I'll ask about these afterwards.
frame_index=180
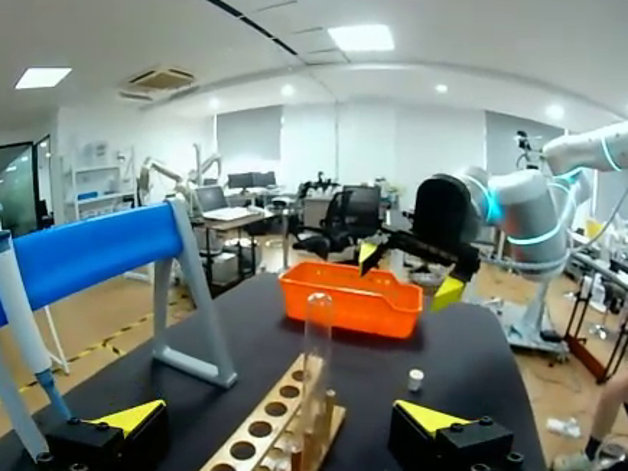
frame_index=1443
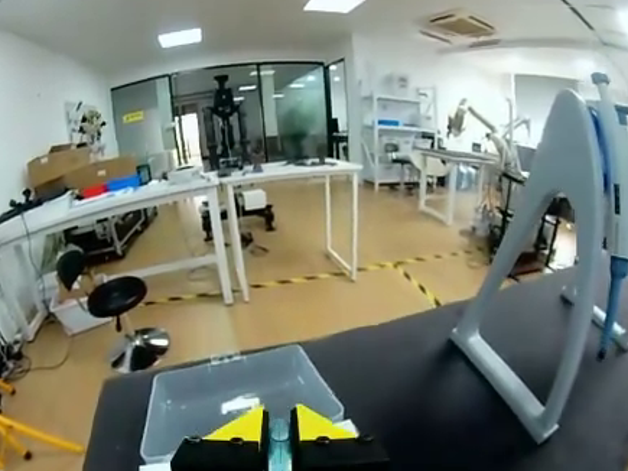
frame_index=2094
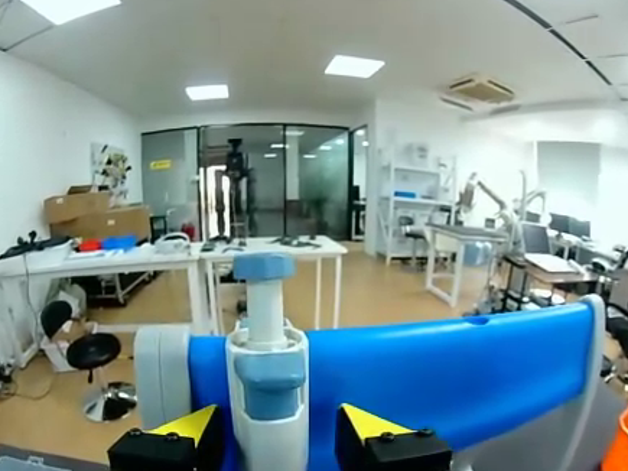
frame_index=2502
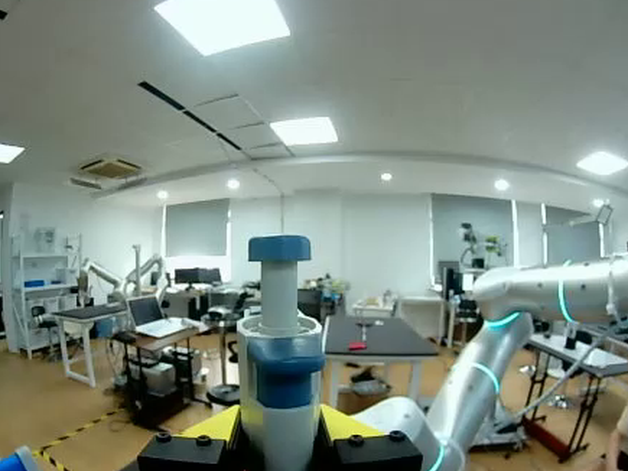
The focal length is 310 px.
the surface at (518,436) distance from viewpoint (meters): 1.47
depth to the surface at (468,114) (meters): 2.43
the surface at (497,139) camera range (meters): 2.77
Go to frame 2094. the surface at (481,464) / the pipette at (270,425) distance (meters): 0.40
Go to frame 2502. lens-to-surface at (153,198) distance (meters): 5.20
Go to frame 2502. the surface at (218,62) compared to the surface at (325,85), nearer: surface at (218,62)
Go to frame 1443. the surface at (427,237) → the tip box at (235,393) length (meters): 2.71
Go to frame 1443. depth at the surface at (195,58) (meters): 4.54
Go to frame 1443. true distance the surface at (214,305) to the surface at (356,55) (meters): 4.18
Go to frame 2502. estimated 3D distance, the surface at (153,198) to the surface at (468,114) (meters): 5.20
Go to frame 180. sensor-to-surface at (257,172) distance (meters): 5.86
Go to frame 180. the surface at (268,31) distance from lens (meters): 2.61
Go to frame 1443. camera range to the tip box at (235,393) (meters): 0.23
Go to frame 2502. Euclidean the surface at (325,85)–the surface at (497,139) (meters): 1.93
